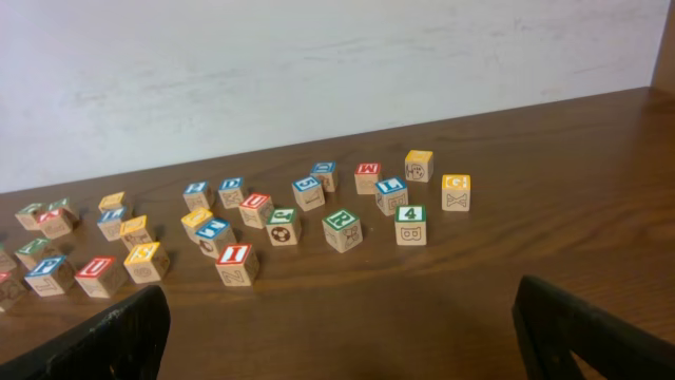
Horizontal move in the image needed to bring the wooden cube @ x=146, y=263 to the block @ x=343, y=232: right.
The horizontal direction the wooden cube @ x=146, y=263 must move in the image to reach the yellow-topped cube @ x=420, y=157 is right.
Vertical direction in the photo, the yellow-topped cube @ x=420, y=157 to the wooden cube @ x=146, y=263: down.
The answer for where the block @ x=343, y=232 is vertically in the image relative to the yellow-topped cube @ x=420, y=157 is down.
